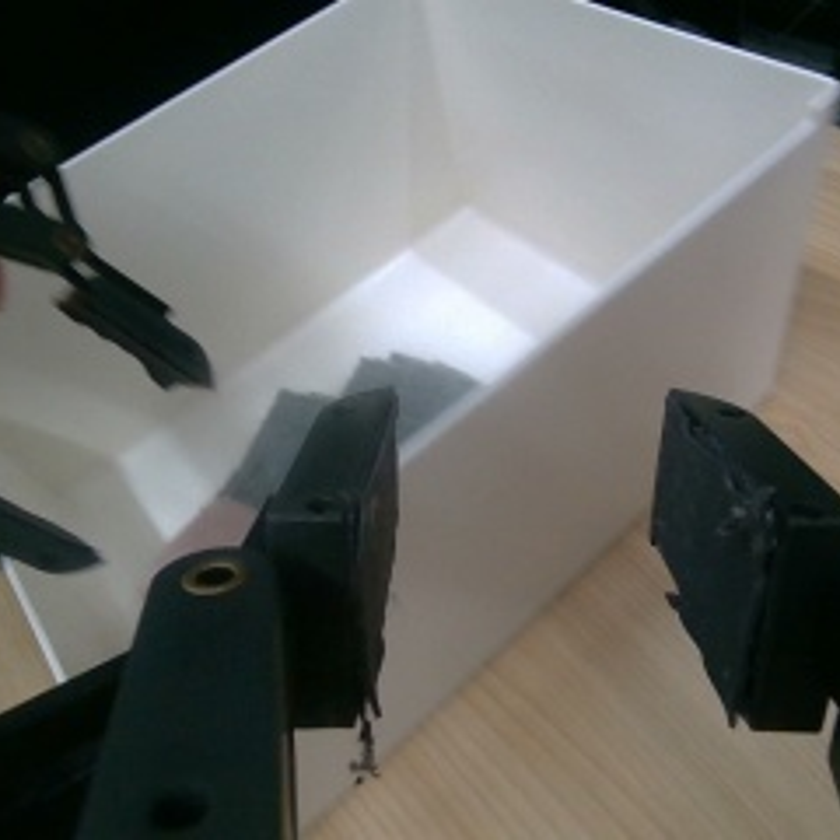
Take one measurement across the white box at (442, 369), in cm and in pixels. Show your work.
Actual span ≈ 24.7 cm
Edges: (232, 71), (581, 566)
Span in pixels = √((581 - 232)² + (566 - 71)²) = 606 px
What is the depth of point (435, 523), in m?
0.207
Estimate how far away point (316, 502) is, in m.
0.076
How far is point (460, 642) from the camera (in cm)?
26.2
